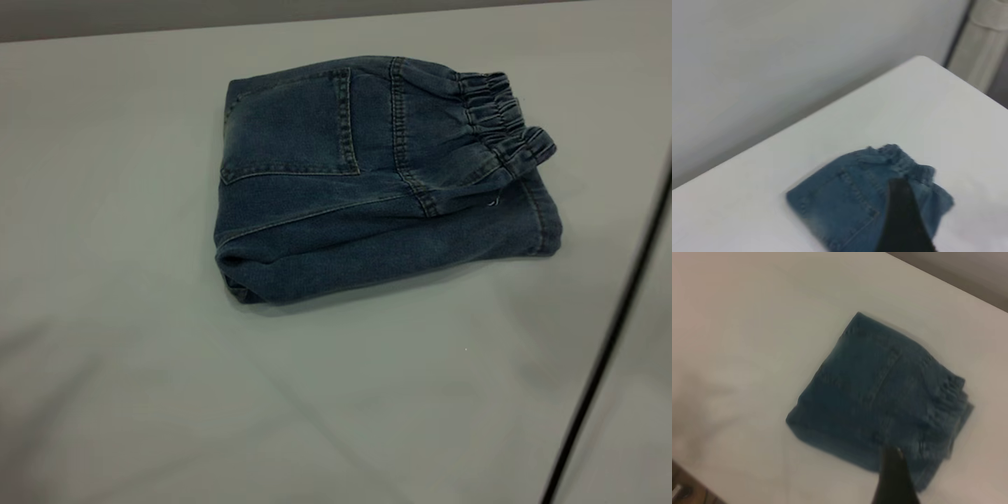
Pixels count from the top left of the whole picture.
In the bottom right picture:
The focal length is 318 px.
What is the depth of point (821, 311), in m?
0.635
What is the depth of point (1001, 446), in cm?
53.4
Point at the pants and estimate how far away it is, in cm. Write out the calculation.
Location: (876, 405)
Opposite edges: (819, 367), (952, 446)
Apparent size = √((952 − 819)² + (446 − 367)²) = 155 px
Actual size ≈ 26.8 cm
Depth = focal length × actual size ÷ apparent size = 318 × 26.8 ÷ 155 = 55.0 cm
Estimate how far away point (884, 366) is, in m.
0.565
